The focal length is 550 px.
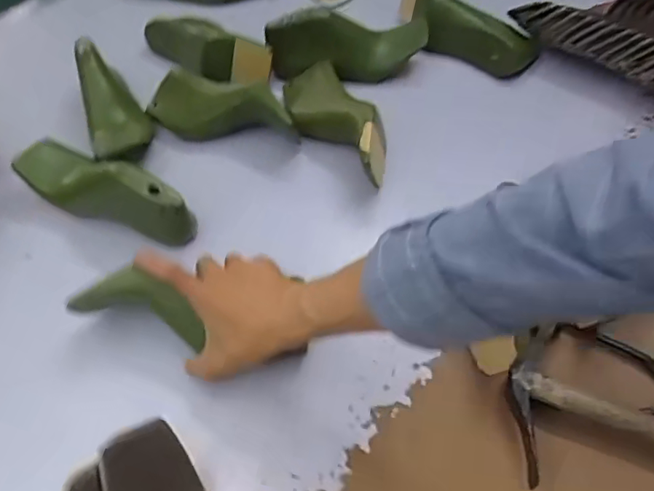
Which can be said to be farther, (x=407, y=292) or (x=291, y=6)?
(x=291, y=6)

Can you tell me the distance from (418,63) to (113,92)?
398mm

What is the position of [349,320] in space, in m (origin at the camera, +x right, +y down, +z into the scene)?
(0.016, 0.052, 0.388)

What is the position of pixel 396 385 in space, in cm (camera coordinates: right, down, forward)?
(6.2, 12.4, 50.3)

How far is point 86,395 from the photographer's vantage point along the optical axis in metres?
0.611

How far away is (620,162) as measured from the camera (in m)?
0.268

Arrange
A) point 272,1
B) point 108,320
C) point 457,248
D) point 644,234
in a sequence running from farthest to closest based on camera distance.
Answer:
point 272,1 > point 108,320 > point 457,248 > point 644,234

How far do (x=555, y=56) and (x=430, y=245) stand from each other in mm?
500

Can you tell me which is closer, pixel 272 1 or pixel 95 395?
pixel 95 395

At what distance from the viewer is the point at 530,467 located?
441 millimetres

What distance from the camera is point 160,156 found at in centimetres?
67.4

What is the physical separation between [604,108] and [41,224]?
688 millimetres

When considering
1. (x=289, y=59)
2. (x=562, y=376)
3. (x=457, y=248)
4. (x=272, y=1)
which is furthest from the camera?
(x=272, y=1)

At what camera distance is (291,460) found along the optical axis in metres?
0.466

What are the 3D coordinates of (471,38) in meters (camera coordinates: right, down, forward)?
(0.200, -0.286, 0.761)

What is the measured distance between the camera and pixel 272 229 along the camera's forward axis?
27.08 inches

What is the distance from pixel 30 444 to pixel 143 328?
0.548ft

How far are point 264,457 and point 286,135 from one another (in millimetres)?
378

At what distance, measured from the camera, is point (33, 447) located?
595 mm

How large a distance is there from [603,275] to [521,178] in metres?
0.511

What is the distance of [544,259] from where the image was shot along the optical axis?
27.8cm

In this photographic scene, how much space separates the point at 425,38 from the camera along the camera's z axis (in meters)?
0.730

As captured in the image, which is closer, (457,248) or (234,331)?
(457,248)
